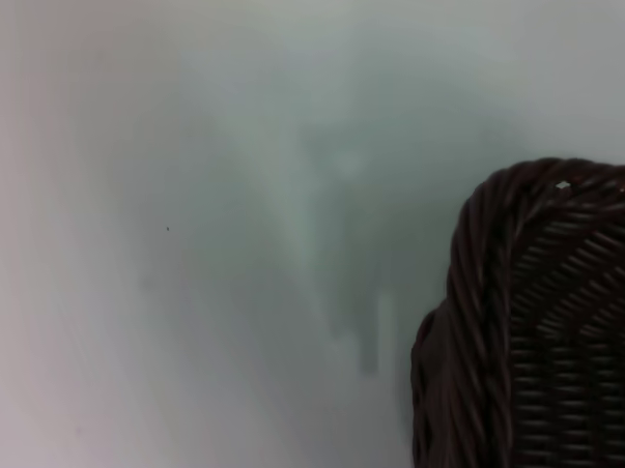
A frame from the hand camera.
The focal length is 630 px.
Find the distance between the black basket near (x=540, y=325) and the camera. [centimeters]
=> roughly 25.7 cm
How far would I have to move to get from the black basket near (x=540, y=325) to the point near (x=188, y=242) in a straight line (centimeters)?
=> roughly 14.6 cm
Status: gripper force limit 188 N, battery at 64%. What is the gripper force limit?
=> The gripper force limit is 188 N.
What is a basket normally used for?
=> It is normally used for holding or carrying things.
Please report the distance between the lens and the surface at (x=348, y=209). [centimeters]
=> roughly 27.7 cm
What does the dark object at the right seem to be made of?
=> It seems to be made of woven wicker or a similar wicker-like material.
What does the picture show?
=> A dark woven basket is partly in view at the lower right, against a plain, pale surface with soft shadows or reflections.
